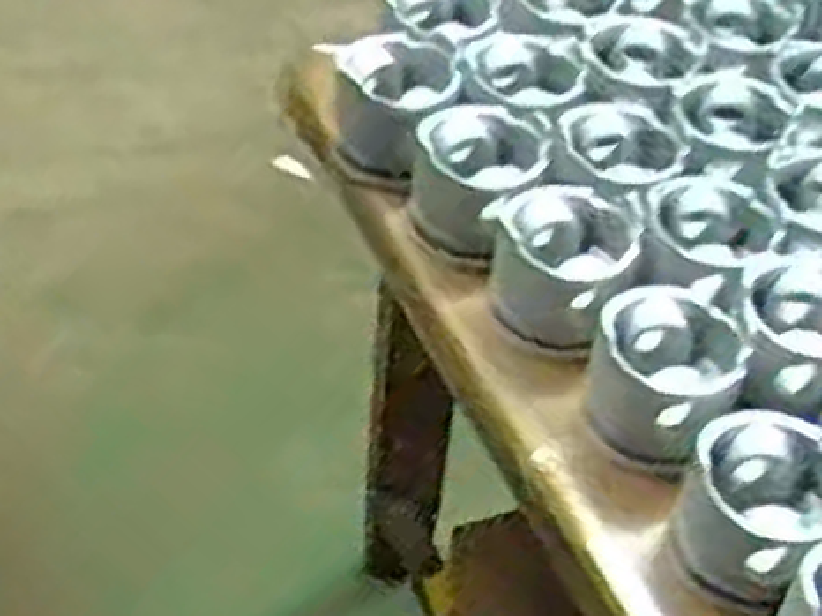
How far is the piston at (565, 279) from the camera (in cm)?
93.6
